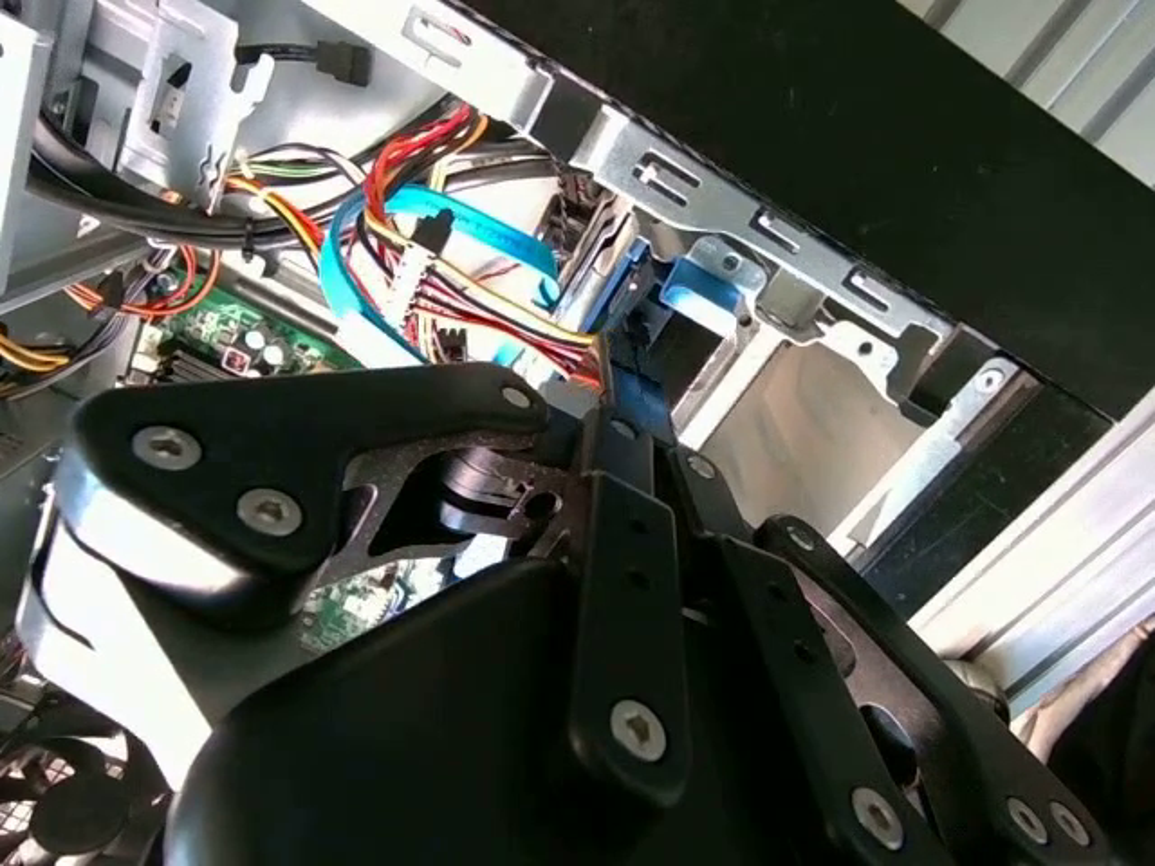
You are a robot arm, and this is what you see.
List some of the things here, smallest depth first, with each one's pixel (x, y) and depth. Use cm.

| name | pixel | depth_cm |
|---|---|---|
| open metal computer case | [903, 307] | 14.2 |
| blue plastic latch | [690, 291] | 14.7 |
| black cable | [64, 175] | 20.2 |
| black cable | [511, 148] | 22.6 |
| black cable | [526, 168] | 23.0 |
| black cable | [248, 55] | 23.2 |
| black cable connector | [110, 289] | 26.9 |
| black cable connector | [349, 64] | 27.5 |
| green circuit board | [228, 334] | 31.5 |
| black cooling fan | [64, 798] | 32.1 |
| green circuit board | [336, 614] | 38.9 |

